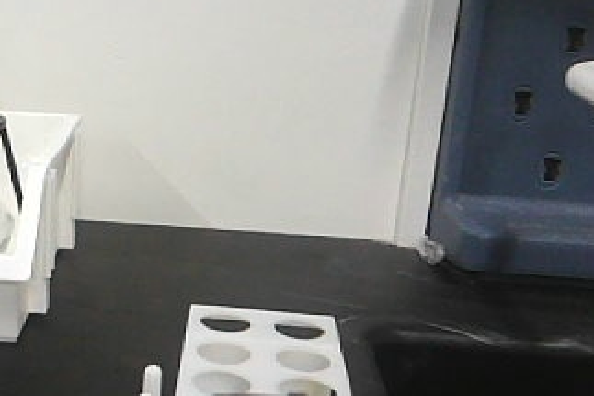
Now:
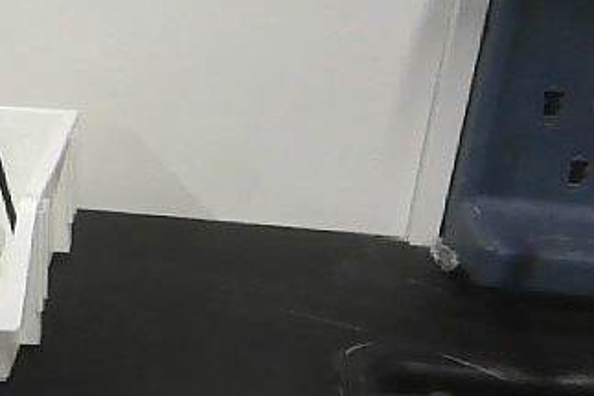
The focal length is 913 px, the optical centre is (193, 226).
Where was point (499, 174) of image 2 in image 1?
[477, 172]
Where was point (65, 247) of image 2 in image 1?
[69, 243]
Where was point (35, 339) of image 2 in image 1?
[43, 308]
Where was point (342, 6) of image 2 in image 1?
[324, 20]
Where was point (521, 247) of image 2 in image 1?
[502, 231]
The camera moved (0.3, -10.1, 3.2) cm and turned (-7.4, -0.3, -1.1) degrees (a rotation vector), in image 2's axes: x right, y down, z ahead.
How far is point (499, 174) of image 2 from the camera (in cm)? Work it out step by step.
Match in image 1: (477, 172)
Lens distortion: small
With the camera's turn undone = (477, 172) rotated by (7.4, 0.3, 1.1) degrees = (489, 58)
Disparity in y = 58 - 174 = -116 px
Pixels from centre = 58 - 226 = -168 px
Depth = (focal length × move down - pixels from centre × move ahead) / disparity = (913 × (-10.1) - (-168) × 3.2) / (-116) = (-9221.3 - (-537.6)) / (-116) = -8683.7 / (-116) = 74.9 cm
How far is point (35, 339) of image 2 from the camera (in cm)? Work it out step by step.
Match in image 1: (43, 308)
Lens distortion: small
With the camera's turn undone = (43, 308) rotated by (7.4, 0.3, 1.1) degrees = (48, 187)
Disparity in y = 187 - 339 = -152 px
Pixels from centre = 187 - 226 = -39 px
Depth = (focal length × move down - pixels from centre × move ahead) / disparity = (913 × (-10.1) - (-39) × 3.2) / (-152) = (-9221.3 - (-124.8)) / (-152) = -9096.5 / (-152) = 59.8 cm
